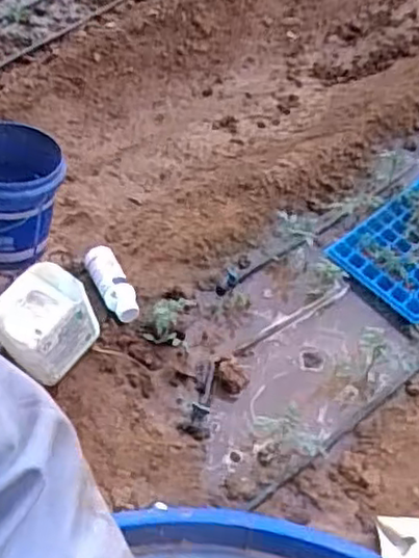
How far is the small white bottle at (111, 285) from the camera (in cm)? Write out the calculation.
Edge pixels: (92, 247), (133, 322)
Physical size ≈ 19.7 cm
Size in the image = √((133 - 92)² + (322 - 247)²) = 85 px
Focal length ≈ 710 px
Depth = focal length × physical size / size in the image = 710 × 19.7 / 85 = 164.6 cm
